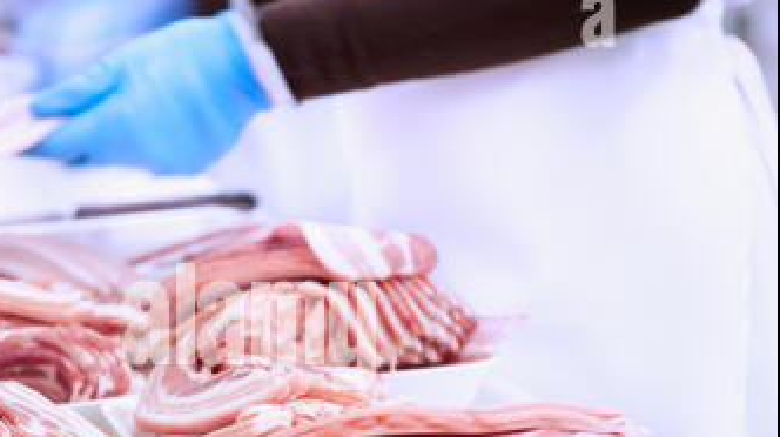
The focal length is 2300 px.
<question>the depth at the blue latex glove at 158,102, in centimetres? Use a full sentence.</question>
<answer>The blue latex glove at 158,102 lies at roughly 186.6 cm from the camera.</answer>
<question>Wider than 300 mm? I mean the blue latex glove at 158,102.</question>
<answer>No</answer>
